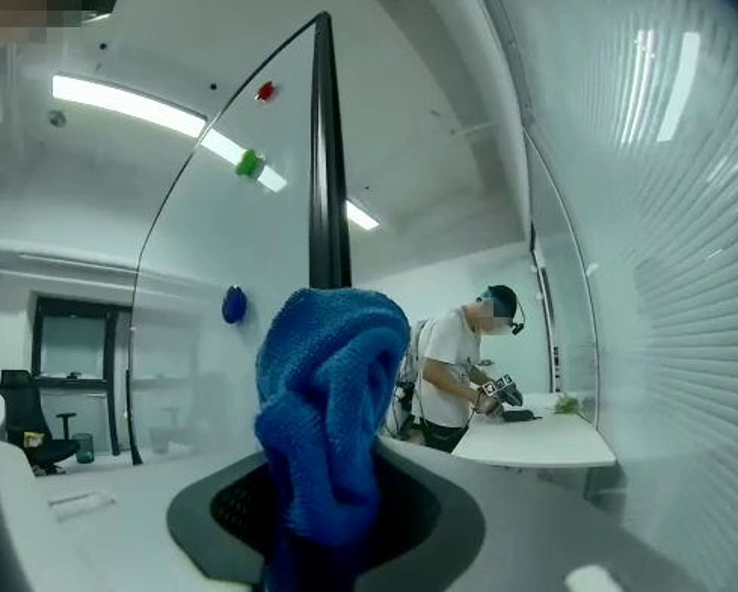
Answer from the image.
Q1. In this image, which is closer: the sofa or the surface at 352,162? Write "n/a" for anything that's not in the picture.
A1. n/a

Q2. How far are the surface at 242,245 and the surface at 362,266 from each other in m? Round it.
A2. A straight line from the surface at 242,245 to the surface at 362,266 would be 3.46 metres long.

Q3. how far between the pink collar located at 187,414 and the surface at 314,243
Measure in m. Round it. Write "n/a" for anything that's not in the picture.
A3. n/a

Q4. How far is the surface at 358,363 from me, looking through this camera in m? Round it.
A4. The surface at 358,363 has a depth from the camera of 0.08 metres.

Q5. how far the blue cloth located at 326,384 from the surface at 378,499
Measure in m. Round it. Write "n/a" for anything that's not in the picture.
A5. The surface at 378,499 lies at a distance from the blue cloth located at 326,384 of about 0.05 metres.

